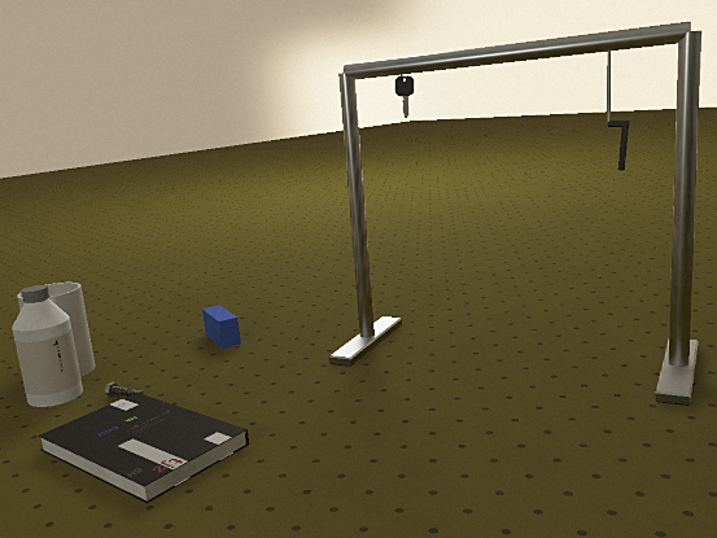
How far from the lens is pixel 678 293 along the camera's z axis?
2.488 feet

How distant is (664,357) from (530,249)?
596mm

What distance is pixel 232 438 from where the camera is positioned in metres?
0.674

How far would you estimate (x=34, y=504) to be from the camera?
1.980 ft

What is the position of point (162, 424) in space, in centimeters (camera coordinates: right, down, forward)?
(-19.7, 15.6, 70.6)

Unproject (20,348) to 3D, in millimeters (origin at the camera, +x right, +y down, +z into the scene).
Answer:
(-391, 91, 801)

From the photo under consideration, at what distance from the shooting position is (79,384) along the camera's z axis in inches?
33.13

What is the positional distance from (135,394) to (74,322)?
167 millimetres

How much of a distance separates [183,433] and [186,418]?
1.40 inches

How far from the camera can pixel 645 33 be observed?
714mm

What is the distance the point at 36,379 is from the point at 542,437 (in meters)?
0.557

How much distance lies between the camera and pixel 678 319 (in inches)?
30.10

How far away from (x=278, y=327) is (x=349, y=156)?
0.969ft

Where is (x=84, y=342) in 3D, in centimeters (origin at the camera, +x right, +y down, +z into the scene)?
(-35.5, 9.6, 90.5)

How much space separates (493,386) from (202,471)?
0.324m

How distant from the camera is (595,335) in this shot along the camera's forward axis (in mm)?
918

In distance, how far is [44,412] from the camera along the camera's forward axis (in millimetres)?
796

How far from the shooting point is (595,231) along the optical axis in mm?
1497
